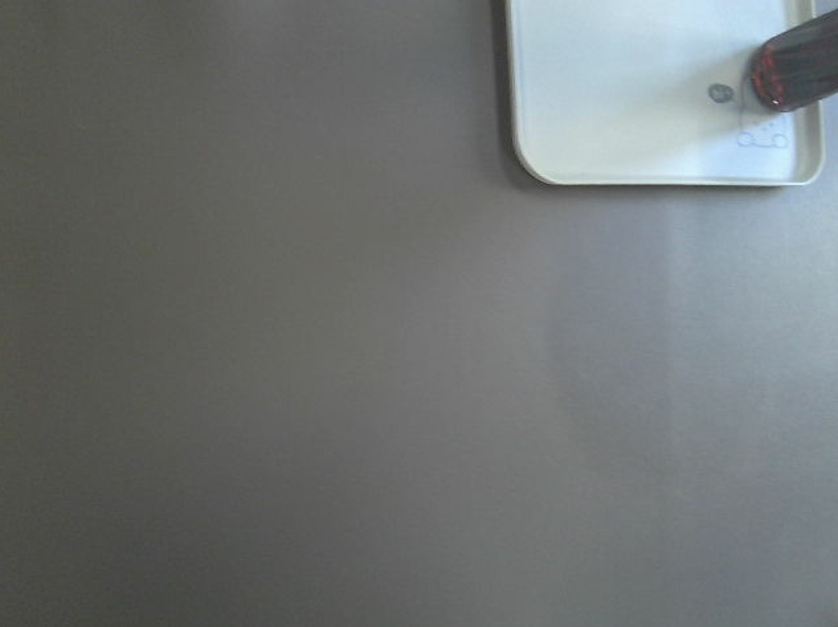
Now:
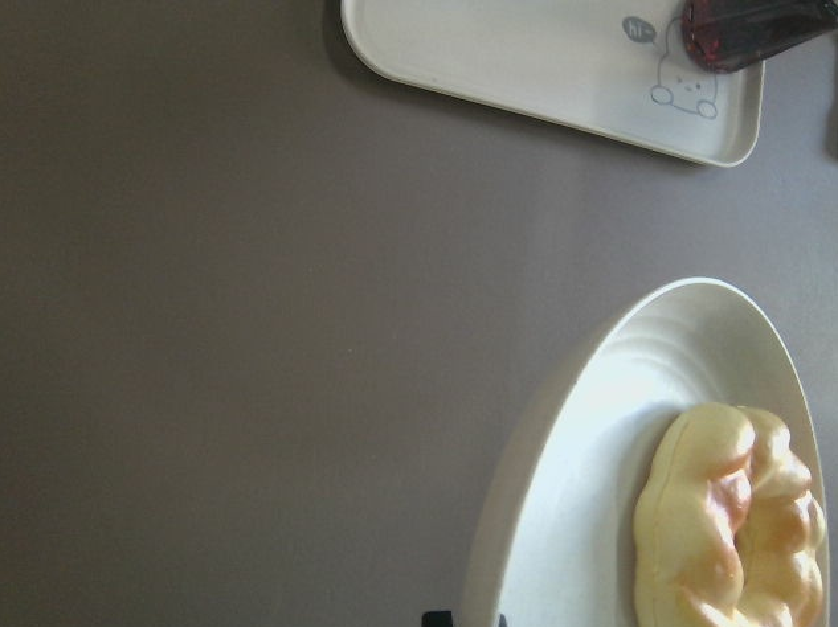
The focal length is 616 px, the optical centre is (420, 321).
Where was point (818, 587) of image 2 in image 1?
out of view
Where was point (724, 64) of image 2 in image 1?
[789, 105]
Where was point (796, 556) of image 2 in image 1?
out of view
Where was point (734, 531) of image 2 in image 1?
out of view
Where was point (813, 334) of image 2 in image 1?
out of view
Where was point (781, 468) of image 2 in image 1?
out of view
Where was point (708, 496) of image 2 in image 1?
out of view
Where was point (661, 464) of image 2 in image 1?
out of view
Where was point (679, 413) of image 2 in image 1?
out of view
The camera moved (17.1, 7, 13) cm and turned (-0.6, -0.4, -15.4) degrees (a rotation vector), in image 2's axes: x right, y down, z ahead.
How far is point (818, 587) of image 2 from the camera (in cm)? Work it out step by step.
In image 1: out of view, so can't triangulate
Depth by eye ≈ 20.9 cm
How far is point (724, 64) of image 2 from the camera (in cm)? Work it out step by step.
In image 1: (789, 105)
Lens distortion: small
With the camera's turn undone = (789, 105) rotated by (0.6, 0.4, 15.4) degrees = (841, 204)
Disparity in y = 204 - 64 = 140 px
Pixels from centre = 204 - 321 = -117 px
Depth = (focal length × move down - pixels from centre × move ahead) / disparity = (616 × 7 - (-117) × 13) / 140 = (4312 - (-1521)) / 140 = 5833 / 140 = 41.7 cm
